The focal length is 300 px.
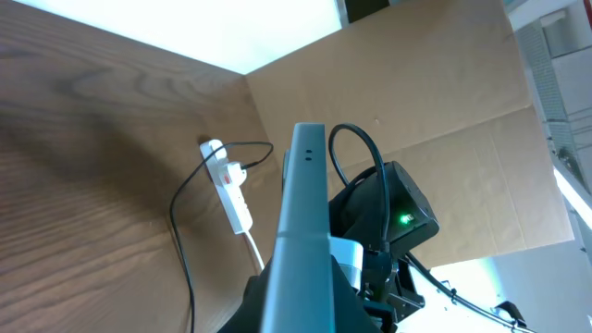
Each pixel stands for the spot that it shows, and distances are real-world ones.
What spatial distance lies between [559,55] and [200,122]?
11.742 ft

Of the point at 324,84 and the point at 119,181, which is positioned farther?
the point at 324,84

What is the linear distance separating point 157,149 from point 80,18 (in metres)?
0.211

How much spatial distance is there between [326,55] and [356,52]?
0.300 feet

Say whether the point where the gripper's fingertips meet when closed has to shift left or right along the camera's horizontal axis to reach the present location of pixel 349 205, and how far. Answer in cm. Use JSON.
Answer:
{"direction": "right", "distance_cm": 4.3}

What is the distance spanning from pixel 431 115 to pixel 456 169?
0.181 meters

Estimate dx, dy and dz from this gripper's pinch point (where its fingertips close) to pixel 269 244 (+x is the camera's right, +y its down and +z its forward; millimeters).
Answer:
(-75, 169, 693)

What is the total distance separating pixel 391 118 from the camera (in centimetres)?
92.3

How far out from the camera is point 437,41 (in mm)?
855

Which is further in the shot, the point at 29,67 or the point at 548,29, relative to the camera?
the point at 548,29

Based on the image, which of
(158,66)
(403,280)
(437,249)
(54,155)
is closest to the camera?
(403,280)

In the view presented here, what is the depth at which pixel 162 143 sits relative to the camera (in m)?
0.513

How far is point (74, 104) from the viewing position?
0.377 meters

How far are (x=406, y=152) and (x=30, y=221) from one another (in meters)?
0.879

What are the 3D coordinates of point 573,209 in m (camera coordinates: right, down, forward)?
(2.794, 0.429, 3.017)

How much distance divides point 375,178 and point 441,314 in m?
0.159

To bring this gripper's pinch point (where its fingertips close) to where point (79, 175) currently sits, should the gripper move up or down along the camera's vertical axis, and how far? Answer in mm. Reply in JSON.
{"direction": "up", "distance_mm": 24}

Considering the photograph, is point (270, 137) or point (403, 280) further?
point (270, 137)

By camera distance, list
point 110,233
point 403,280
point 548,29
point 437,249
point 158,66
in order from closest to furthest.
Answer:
point 403,280 < point 110,233 < point 158,66 < point 437,249 < point 548,29

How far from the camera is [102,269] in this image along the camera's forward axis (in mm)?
344

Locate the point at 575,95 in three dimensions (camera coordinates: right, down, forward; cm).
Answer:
(261.9, -67.5, 281.1)

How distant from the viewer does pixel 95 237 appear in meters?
0.349

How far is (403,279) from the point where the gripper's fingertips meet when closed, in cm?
23.9

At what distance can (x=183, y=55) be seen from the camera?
2.220 ft

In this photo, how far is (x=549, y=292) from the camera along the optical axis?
3.452 meters

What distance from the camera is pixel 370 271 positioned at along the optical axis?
0.151m

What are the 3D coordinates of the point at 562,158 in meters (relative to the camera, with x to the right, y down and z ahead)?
(2.763, -0.090, 3.107)
